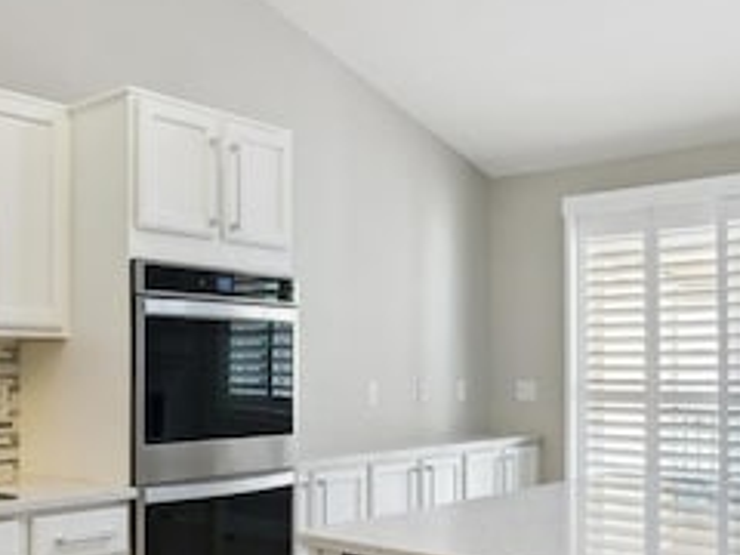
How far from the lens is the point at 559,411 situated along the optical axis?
18.6ft

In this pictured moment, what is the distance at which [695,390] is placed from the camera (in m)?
5.24

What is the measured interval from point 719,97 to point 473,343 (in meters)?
1.85

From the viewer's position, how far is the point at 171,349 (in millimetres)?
2987

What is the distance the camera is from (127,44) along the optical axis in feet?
12.3

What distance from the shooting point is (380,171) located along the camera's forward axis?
202 inches

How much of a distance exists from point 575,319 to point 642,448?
0.79m

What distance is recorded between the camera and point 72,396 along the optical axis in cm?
300

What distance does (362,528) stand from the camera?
6.80 ft

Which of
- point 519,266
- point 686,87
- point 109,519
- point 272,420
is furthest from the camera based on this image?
point 519,266

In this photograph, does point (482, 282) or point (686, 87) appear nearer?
point (686, 87)

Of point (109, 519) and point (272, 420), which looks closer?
point (109, 519)

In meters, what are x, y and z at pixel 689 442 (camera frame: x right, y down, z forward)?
(1.60, 0.86, 5.24)

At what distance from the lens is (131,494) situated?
280 cm

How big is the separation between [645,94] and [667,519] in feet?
10.3

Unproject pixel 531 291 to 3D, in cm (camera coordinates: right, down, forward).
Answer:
(91, 10, 588)

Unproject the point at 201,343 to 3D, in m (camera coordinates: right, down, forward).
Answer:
(-0.56, 0.22, 3.10)

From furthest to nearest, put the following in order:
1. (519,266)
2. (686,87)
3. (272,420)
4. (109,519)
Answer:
(519,266)
(686,87)
(272,420)
(109,519)

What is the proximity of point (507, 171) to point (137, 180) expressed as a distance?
3400 mm

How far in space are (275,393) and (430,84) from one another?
2.29m

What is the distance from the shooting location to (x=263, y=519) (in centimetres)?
326

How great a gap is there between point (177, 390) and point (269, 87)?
6.19 ft

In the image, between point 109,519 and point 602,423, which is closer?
point 109,519
